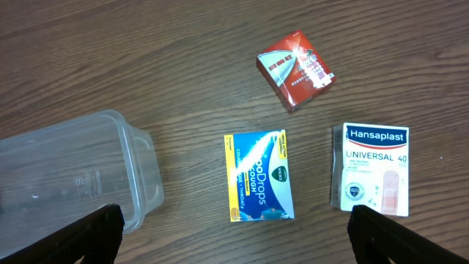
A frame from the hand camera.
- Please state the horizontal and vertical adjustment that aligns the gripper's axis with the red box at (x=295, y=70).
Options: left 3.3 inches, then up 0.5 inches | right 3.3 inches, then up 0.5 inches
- right 3.3 inches, then up 0.5 inches
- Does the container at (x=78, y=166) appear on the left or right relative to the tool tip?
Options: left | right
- left
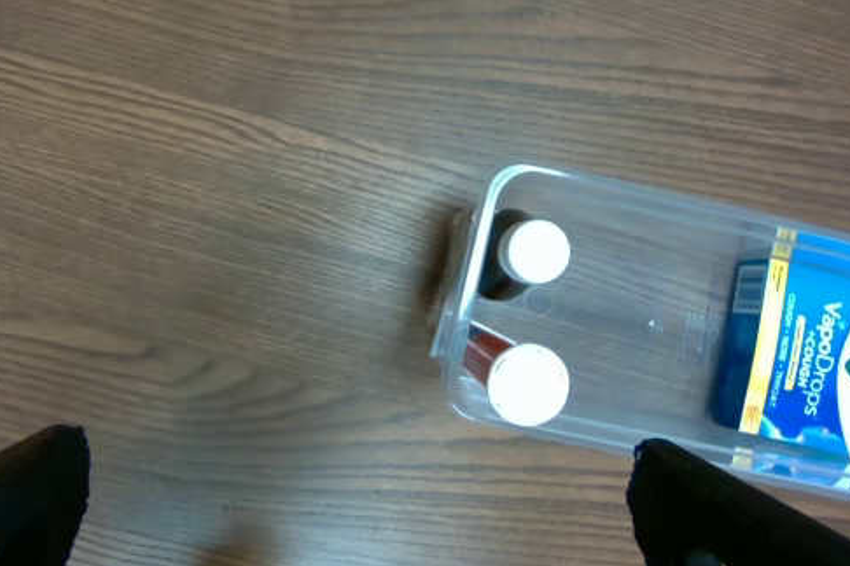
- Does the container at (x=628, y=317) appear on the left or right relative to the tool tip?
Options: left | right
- right
